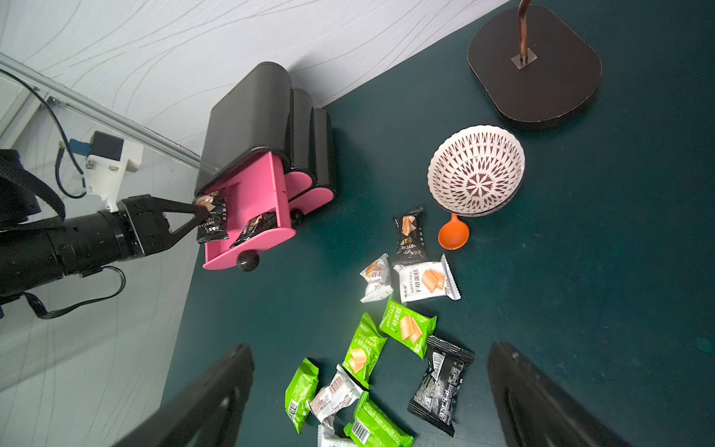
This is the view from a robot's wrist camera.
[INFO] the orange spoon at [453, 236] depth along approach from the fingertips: 241mm
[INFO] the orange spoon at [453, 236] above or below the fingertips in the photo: Above
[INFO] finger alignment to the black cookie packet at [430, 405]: Right: 78mm, down: 227mm
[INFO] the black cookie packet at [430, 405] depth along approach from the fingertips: 110mm
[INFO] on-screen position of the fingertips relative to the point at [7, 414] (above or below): Above
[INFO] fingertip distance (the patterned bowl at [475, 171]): 324mm
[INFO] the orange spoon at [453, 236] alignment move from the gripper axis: Right: 123mm, down: 89mm
